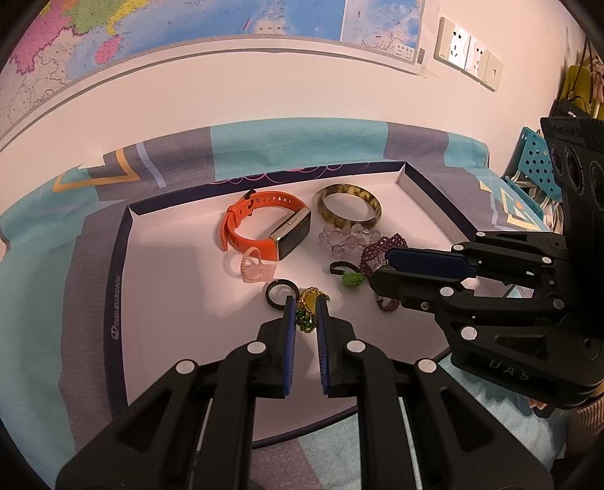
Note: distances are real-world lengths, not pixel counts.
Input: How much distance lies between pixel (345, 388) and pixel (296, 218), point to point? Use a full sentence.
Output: The vector from pixel (345, 388) to pixel (296, 218) has a length of 12.3 centimeters.
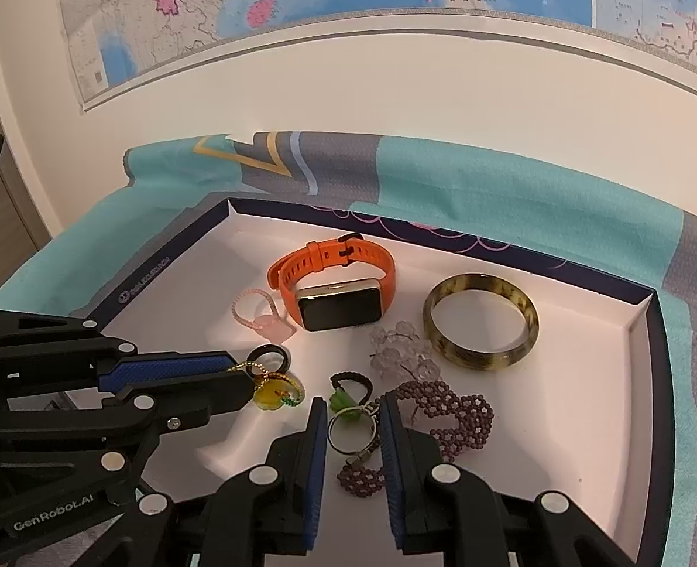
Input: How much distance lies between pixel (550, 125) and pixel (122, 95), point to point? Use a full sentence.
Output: The vector from pixel (550, 125) to pixel (122, 95) has a length of 57.0 centimeters.
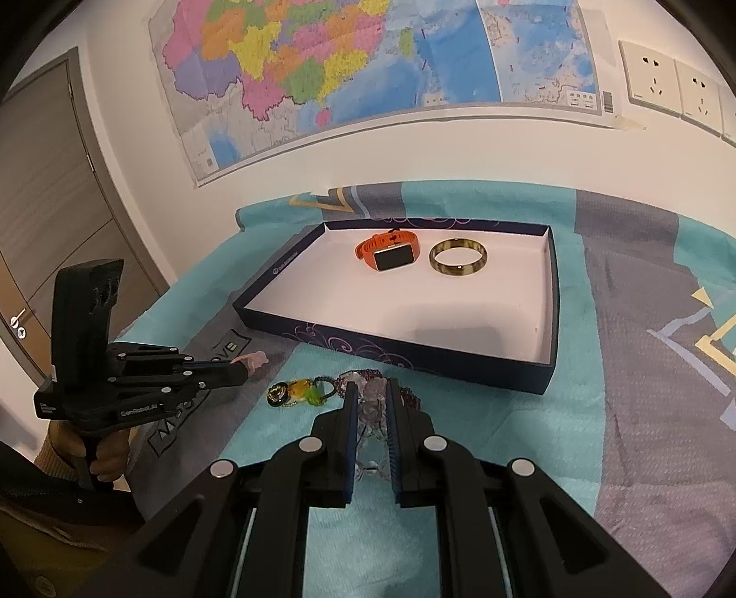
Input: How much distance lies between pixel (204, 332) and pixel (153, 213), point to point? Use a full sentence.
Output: The vector from pixel (204, 332) to pixel (153, 213) has a length of 106.8 centimeters.
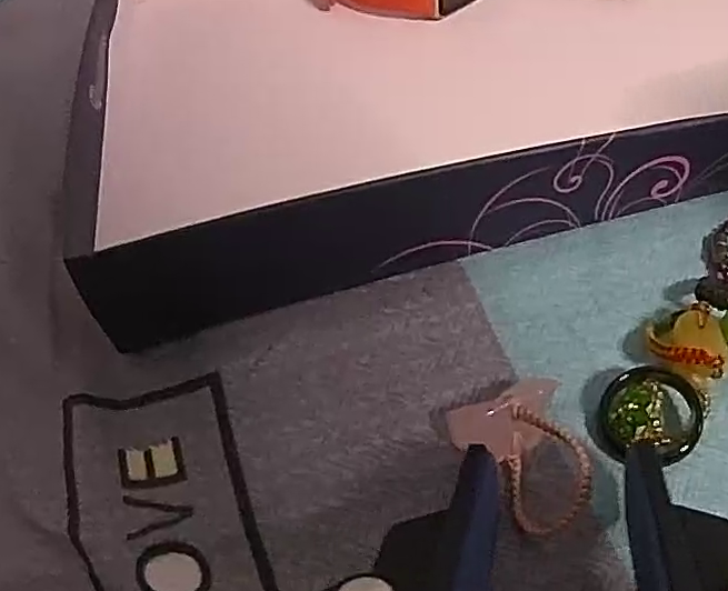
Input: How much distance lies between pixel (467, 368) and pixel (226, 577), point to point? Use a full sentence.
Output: The vector from pixel (467, 368) to pixel (226, 577) has a length of 6.8 centimeters.
